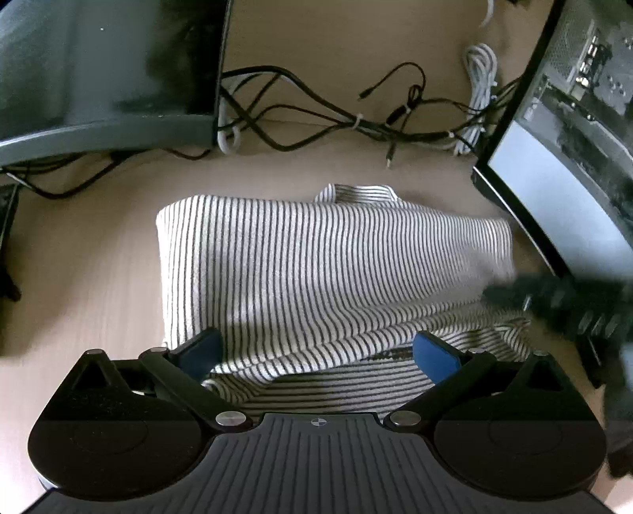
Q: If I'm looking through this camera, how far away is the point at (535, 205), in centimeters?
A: I'd estimate 30.1 centimeters.
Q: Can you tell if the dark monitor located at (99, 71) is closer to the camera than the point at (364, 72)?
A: yes
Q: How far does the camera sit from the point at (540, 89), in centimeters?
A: Its depth is about 26.4 centimeters.
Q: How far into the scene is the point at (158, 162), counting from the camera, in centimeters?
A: I'd say 25.1 centimeters.
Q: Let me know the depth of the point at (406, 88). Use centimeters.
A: 32.5 centimeters, roughly.
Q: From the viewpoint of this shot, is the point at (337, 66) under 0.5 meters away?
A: yes
